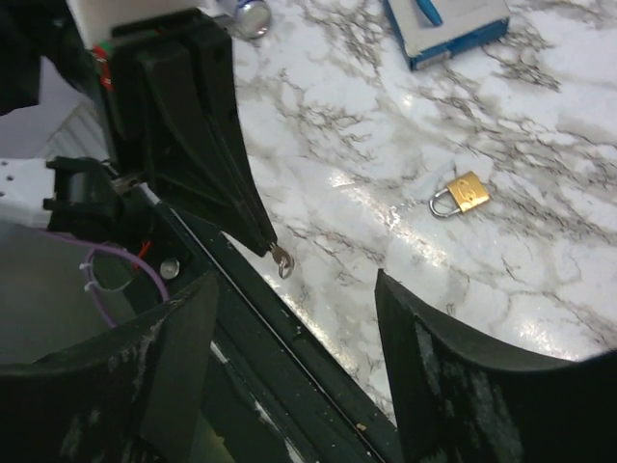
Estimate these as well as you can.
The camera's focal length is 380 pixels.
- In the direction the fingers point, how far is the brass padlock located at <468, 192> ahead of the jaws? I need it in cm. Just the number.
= 20.6
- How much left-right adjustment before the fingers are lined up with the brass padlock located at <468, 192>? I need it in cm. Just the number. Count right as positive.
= +17.3
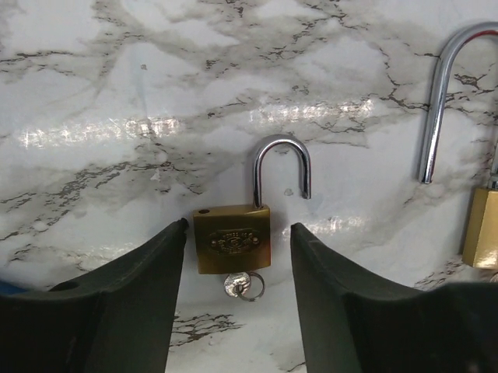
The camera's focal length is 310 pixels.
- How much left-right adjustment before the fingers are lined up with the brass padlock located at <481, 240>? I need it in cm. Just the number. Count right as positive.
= +13.3
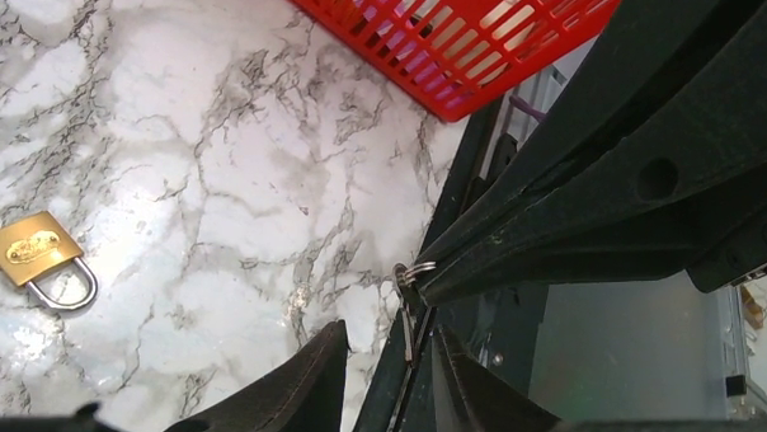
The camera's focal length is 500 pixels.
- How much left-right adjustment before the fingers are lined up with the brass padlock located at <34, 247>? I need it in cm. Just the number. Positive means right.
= -20.0
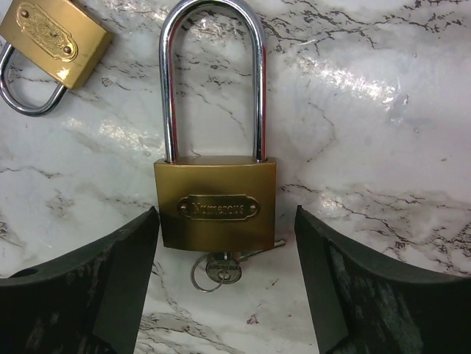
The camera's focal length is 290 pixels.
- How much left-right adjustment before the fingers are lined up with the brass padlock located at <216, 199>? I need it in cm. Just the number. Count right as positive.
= -0.3
